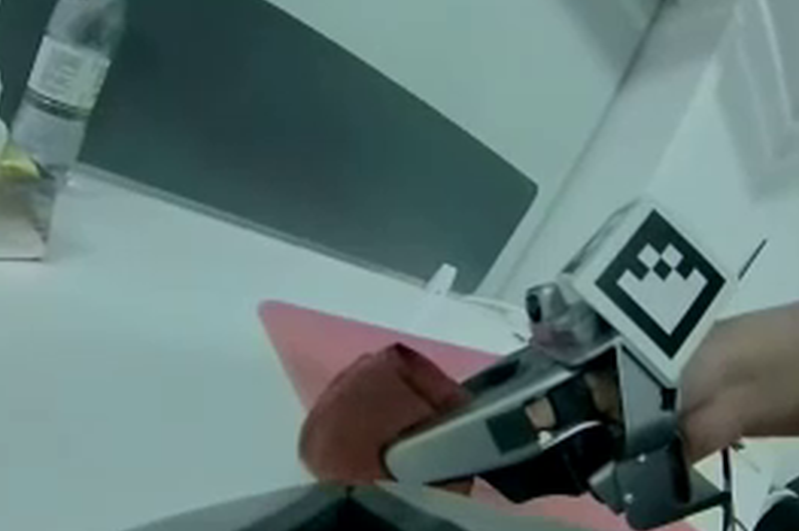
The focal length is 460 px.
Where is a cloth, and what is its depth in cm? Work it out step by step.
Pixel: (372, 399)
Edge pixels: (333, 377), (397, 441)
Span in pixels = sqrt((397 - 333)^2 + (441 - 377)^2) = 91 px
True span: about 4.6 cm
Depth = focal length * true span / span in pixels = 460 * 4.6 / 91 = 23.3 cm
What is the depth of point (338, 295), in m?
0.530
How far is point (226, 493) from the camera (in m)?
0.205
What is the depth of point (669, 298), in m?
0.184
